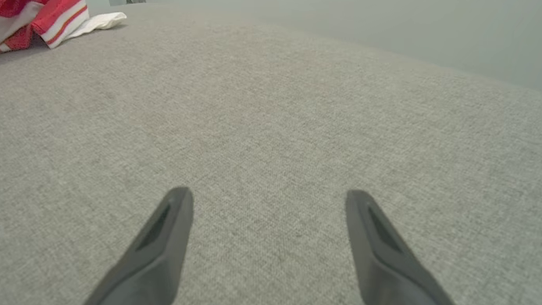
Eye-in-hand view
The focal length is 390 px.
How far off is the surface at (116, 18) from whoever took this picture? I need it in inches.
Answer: 15.3 inches
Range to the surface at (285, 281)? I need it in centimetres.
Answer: 12.9 centimetres
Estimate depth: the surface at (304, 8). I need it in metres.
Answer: 0.701 metres
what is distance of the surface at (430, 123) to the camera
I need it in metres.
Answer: 0.210 metres
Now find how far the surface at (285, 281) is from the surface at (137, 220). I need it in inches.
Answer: 2.7 inches
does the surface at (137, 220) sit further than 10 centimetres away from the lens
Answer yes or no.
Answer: yes
